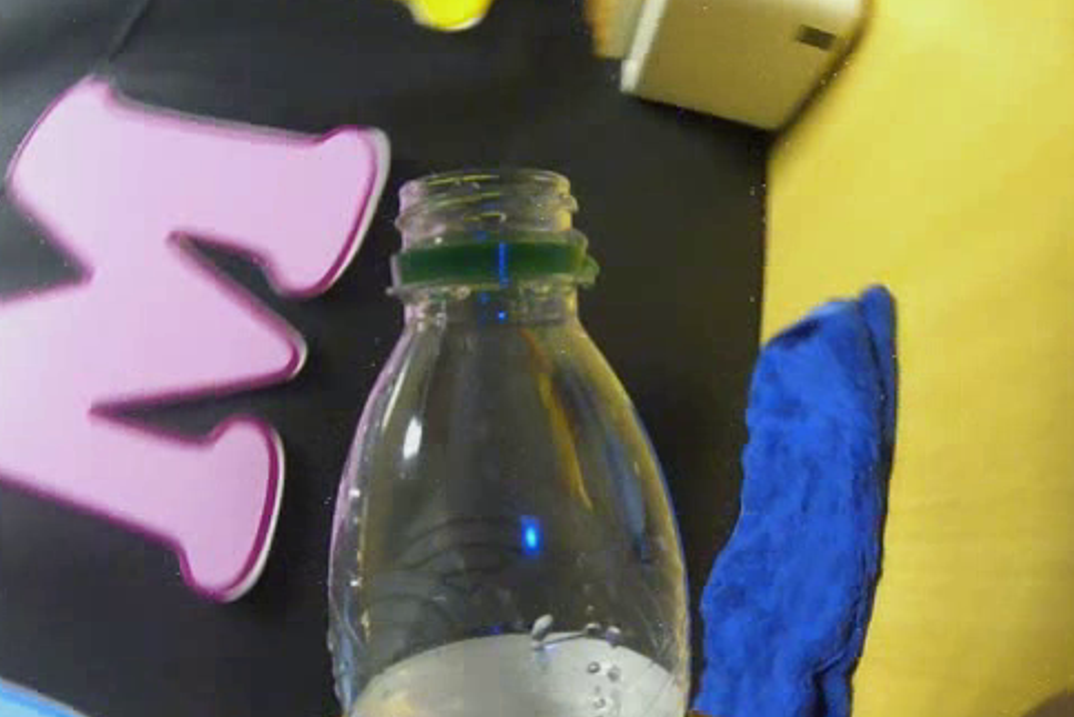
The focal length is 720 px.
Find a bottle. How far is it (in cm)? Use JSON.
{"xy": [504, 527], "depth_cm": 9.0}
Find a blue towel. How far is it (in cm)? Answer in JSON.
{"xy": [791, 587], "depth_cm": 34.3}
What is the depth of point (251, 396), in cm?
41.3
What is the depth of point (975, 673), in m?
0.196
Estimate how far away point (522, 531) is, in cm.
9.0
